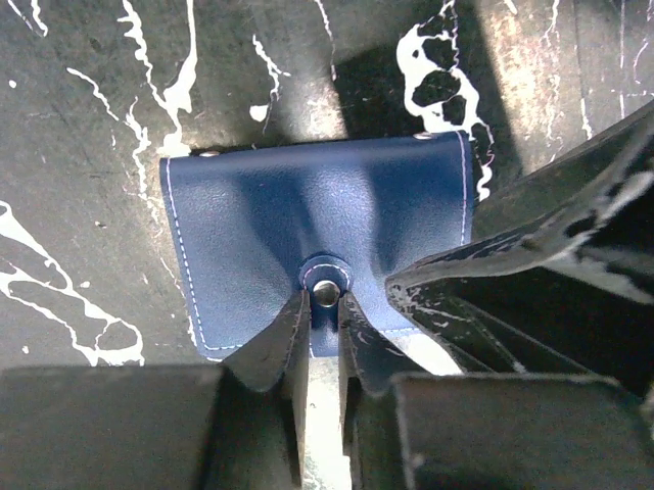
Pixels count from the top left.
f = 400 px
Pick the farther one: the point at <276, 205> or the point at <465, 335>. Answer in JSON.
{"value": "point at <276, 205>"}
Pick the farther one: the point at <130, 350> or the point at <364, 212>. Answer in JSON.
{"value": "point at <130, 350>"}
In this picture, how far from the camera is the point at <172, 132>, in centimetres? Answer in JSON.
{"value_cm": 13.4}
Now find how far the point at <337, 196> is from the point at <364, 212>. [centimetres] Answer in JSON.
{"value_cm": 1.1}
